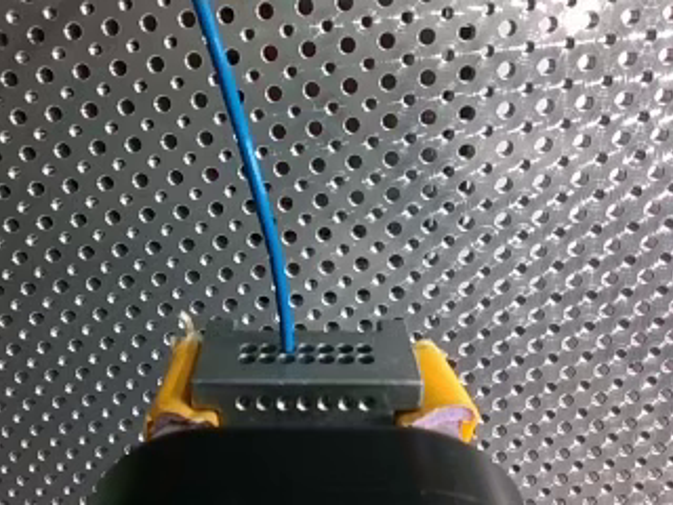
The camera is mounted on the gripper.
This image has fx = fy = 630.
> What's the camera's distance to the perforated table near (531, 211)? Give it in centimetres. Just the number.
36.1
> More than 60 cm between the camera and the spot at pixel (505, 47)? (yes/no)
no
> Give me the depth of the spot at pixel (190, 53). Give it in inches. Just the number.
13.0
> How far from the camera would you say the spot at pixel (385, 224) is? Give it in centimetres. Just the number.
36.2
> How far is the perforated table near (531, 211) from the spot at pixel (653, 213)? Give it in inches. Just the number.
2.6
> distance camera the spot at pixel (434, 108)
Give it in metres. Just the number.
0.341
